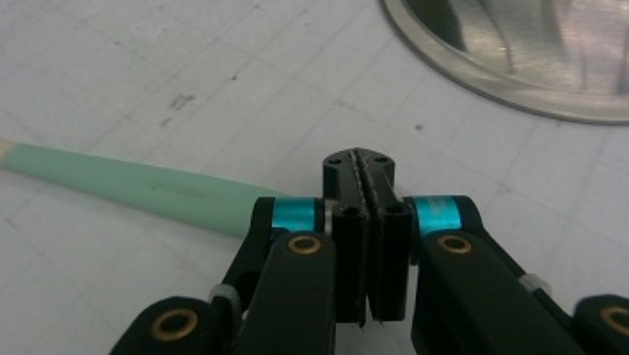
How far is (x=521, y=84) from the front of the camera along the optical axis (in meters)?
0.128

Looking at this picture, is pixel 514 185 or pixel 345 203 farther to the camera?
pixel 514 185

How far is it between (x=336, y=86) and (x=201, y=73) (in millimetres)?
51

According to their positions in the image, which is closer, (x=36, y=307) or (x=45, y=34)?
(x=36, y=307)

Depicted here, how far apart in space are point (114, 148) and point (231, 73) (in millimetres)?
49

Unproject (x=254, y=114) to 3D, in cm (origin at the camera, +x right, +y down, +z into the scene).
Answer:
(-2.1, -2.2, 13.3)

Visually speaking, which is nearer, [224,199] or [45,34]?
[224,199]

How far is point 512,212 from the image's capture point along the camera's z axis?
110 millimetres

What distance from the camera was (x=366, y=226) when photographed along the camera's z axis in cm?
7.3

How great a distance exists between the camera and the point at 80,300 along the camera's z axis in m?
0.105

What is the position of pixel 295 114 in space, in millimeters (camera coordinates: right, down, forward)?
(-6, -22, 132)

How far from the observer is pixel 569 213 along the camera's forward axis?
108mm

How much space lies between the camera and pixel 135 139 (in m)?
0.132

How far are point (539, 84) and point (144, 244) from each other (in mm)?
135

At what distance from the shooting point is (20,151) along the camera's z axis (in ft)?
0.431

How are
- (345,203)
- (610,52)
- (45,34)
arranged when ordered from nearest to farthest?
(345,203)
(610,52)
(45,34)

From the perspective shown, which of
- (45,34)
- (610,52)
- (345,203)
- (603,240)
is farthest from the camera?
(45,34)

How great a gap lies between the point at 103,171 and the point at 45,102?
0.152 ft

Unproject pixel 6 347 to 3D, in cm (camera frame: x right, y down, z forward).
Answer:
(-8.0, 4.4, 10.1)

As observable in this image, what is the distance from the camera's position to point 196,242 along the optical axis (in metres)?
0.111

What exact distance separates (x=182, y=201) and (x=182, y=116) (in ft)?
0.115

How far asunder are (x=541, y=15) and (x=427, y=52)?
45 millimetres

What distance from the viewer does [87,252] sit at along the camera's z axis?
0.368 feet
